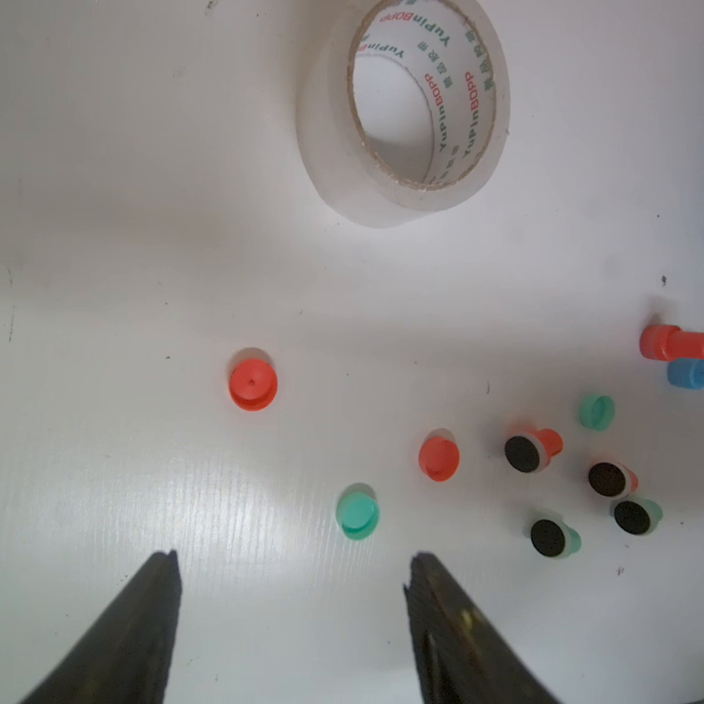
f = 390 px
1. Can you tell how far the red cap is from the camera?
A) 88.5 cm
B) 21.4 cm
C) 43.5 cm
B) 21.4 cm
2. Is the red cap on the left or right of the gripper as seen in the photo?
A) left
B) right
A) left
